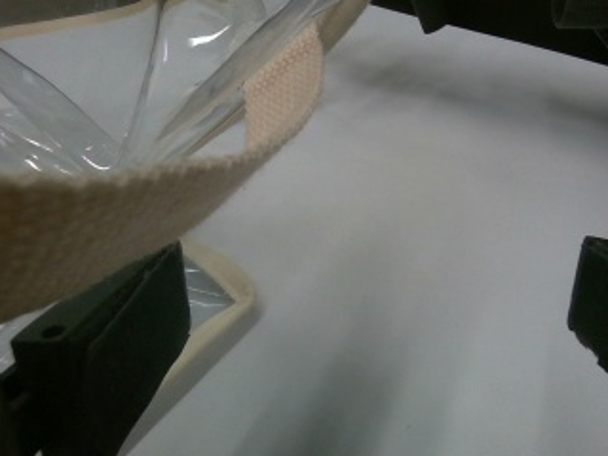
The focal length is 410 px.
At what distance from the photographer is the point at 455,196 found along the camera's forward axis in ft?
0.812

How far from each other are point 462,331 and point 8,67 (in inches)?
14.24

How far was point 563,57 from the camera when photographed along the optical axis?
1.564ft

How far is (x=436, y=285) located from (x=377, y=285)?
1.14 inches

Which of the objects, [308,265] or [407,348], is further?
[308,265]

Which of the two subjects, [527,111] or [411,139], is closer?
[411,139]

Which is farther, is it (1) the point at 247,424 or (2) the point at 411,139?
(2) the point at 411,139

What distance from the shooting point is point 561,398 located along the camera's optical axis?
15.3cm

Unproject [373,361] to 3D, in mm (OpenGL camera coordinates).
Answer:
(28, -53, -161)

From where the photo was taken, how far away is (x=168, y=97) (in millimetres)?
316

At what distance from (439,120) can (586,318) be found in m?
0.266

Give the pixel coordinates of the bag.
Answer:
(105, 190)

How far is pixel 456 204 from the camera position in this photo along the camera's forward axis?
241mm

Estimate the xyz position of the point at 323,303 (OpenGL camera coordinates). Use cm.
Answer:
(0.9, -3.3, -18.1)

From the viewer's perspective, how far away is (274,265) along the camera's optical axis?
0.196m

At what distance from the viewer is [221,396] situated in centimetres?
14.7

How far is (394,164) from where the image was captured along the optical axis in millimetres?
269

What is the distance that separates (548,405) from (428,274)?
7.3 cm
